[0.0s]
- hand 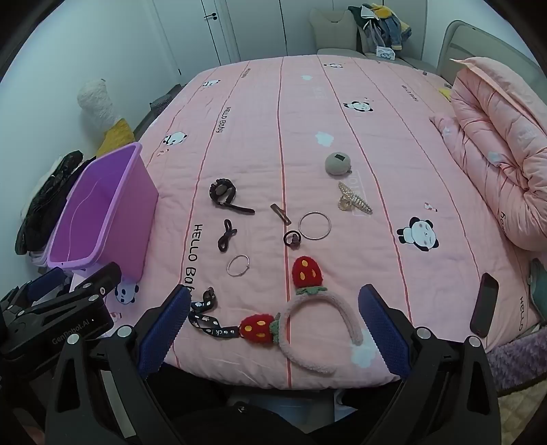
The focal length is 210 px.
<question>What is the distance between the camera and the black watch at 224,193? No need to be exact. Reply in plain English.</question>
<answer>547 mm from the camera.</answer>
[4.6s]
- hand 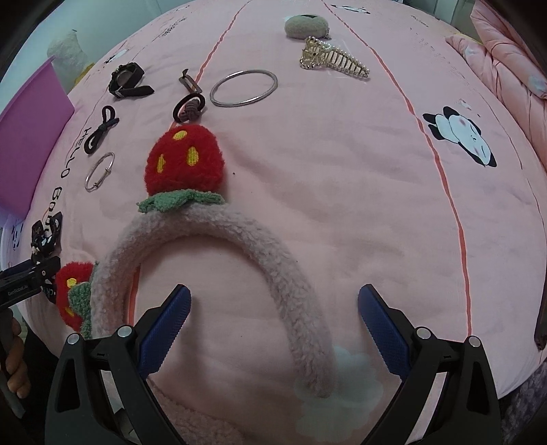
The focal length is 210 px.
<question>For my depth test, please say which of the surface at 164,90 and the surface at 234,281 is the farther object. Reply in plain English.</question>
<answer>It's the surface at 164,90.</answer>
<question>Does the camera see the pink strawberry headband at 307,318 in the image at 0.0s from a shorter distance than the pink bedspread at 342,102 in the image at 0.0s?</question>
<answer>yes</answer>
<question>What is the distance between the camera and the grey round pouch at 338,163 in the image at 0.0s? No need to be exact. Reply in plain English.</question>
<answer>Around 499 mm.</answer>
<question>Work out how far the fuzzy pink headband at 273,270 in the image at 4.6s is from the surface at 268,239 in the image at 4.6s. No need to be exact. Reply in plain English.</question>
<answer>Straight line: 15 mm.</answer>
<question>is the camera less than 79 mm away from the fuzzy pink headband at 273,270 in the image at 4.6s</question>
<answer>no</answer>
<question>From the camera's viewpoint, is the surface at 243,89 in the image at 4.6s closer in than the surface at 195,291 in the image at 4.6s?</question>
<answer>no</answer>
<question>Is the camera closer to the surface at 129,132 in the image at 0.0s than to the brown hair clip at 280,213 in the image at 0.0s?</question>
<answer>no</answer>
